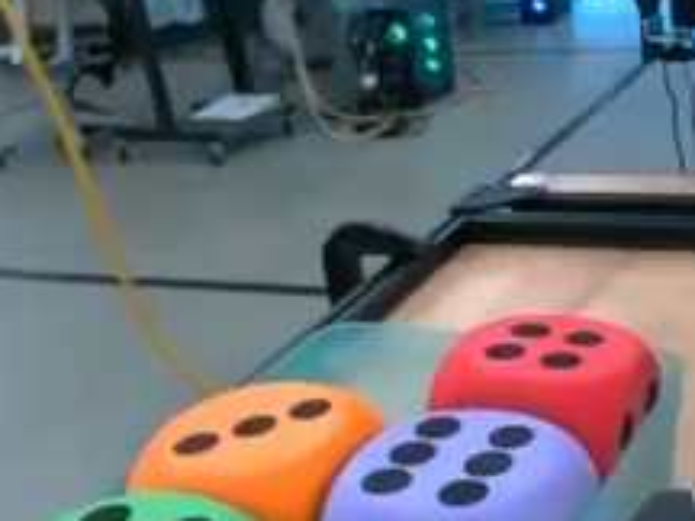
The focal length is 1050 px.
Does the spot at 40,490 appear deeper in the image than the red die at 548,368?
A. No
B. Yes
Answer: B
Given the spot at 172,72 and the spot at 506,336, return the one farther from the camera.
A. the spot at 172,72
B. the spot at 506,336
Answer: A
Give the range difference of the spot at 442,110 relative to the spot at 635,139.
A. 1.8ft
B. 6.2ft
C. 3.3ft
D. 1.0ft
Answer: C
